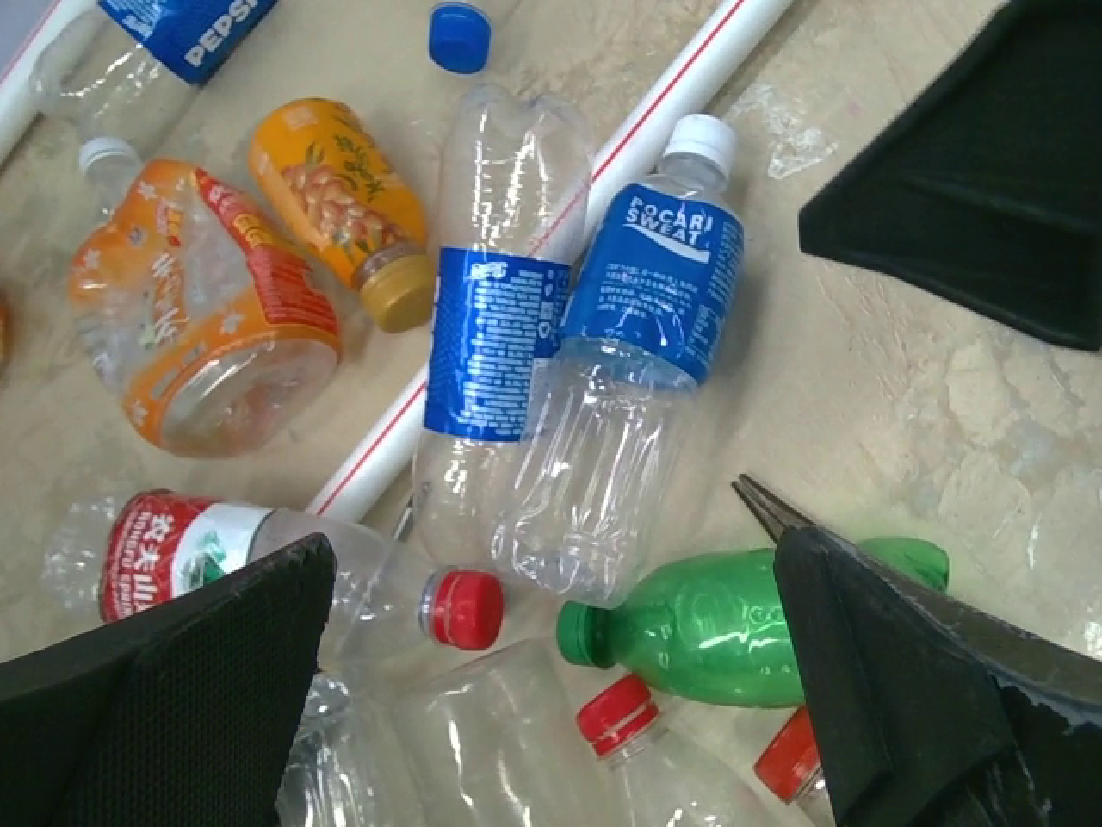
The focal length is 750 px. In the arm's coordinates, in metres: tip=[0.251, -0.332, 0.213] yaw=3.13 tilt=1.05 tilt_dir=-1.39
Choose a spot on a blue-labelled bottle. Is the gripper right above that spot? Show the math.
Blue-labelled bottle: at (663, 259)
Going straight down, the gripper lands at: (725, 547)
Offset right in the picture ≈ -0.011 m
Offset up in the picture ≈ 0.112 m
Picture right, in the arm's axes = (cos(yaw), sin(yaw)) = (cos(3.13), sin(3.13)) = (-1.000, 0.012)
Picture up, in the arm's axes = (-sin(yaw), cos(yaw)) = (-0.012, -1.000)
Move = offset right · picture right + offset up · picture up = -0.011 · (-1.000, 0.012) + 0.112 · (-0.012, -1.000) = (0.010, -0.112) m
Goal = tip + move = (0.251, -0.332) + (0.010, -0.112) = (0.261, -0.444) m
Length of the move = √(0.010² + (-0.112)²) = 0.112 m
Lined up (within 0.02 m)? 0.112 ≥ 0.02, so no
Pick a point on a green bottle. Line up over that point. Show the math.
Green bottle: at (694, 633)
Going straight down, the gripper lands at: (725, 547)
Offset right in the picture ≈ -0.005 m
Offset up in the picture ≈ -0.033 m
Picture right, in the arm's axes = (cos(yaw), sin(yaw)) = (cos(3.13), sin(3.13)) = (-1.000, 0.012)
Picture up, in the arm's axes = (-sin(yaw), cos(yaw)) = (-0.012, -1.000)
Move = offset right · picture right + offset up · picture up = -0.005 · (-1.000, 0.012) + (-0.033) · (-0.012, -1.000) = (0.005, 0.033) m
Goal = tip + move = (0.251, -0.332) + (0.005, 0.033) = (0.256, -0.299) m
Length of the move = √(0.005² + 0.033²) = 0.033 m
Already lined up (within 0.02 m)? 0.033 ≥ 0.02, so no
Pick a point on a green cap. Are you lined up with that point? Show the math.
Green cap: at (582, 619)
Going straight down, the gripper lands at: (725, 547)
Offset right in the picture ≈ -0.058 m
Offset up in the picture ≈ -0.031 m
Picture right, in the arm's axes = (cos(yaw), sin(yaw)) = (cos(3.13), sin(3.13)) = (-1.000, 0.012)
Picture up, in the arm's axes = (-sin(yaw), cos(yaw)) = (-0.012, -1.000)
Move = offset right · picture right + offset up · picture up = -0.058 · (-1.000, 0.012) + (-0.031) · (-0.012, -1.000) = (0.058, 0.030) m
Goal = tip + move = (0.251, -0.332) + (0.058, 0.030) = (0.309, -0.302) m
Length of the move = √(0.058² + 0.030²) = 0.065 m
Lined up (within 0.02 m)? 0.065 ≥ 0.02, so no
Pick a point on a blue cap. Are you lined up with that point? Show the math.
Blue cap: at (460, 33)
Going straight down, the gripper lands at: (725, 547)
Offset right in the picture ≈ -0.115 m
Offset up in the picture ≈ 0.247 m
Picture right, in the arm's axes = (cos(yaw), sin(yaw)) = (cos(3.13), sin(3.13)) = (-1.000, 0.012)
Picture up, in the arm's axes = (-sin(yaw), cos(yaw)) = (-0.012, -1.000)
Move = offset right · picture right + offset up · picture up = -0.115 · (-1.000, 0.012) + 0.247 · (-0.012, -1.000) = (0.112, -0.248) m
Goal = tip + move = (0.251, -0.332) + (0.112, -0.248) = (0.363, -0.580) m
Length of the move = √(0.112² + (-0.248)²) = 0.272 m
Lined up (within 0.02 m)? 0.272 ≥ 0.02, so no
